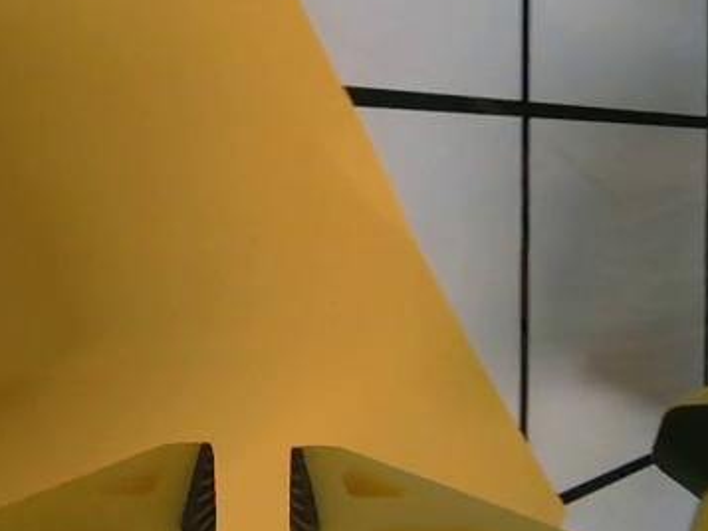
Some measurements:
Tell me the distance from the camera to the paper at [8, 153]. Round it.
10 cm

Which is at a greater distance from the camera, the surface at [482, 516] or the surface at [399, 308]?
the surface at [399, 308]

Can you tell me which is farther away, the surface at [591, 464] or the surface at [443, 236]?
the surface at [591, 464]

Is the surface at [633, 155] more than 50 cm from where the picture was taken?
nope

